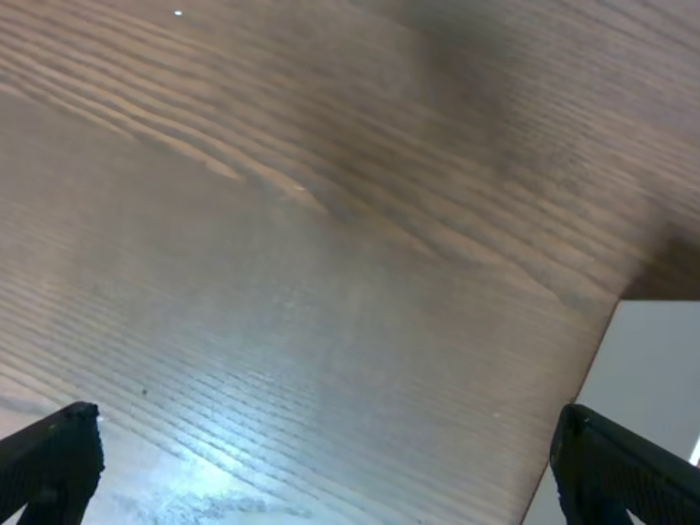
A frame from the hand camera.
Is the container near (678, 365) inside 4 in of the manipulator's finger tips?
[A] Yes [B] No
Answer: [B]
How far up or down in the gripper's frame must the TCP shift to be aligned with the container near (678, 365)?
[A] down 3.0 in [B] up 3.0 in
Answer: [A]
